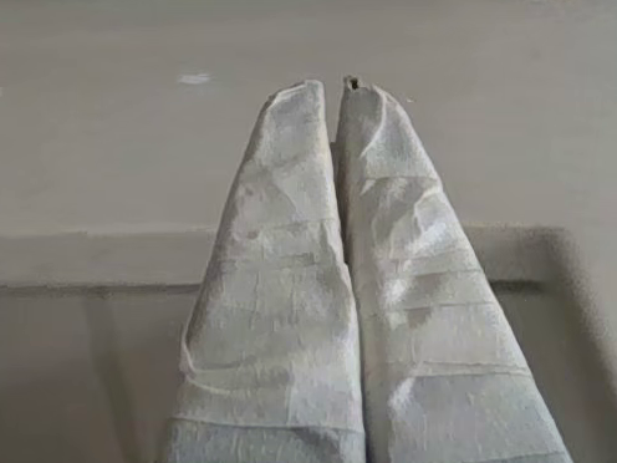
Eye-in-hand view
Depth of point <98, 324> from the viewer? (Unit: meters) Depth: 0.374 meters.
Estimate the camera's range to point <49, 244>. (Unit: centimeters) 35.3 centimeters from the camera.
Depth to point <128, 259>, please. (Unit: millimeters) That's 358 millimeters.
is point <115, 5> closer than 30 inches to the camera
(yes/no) Yes
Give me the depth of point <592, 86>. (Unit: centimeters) Estimated at 44.6 centimeters.
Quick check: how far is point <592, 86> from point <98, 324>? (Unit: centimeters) I'd say 29.2 centimeters.
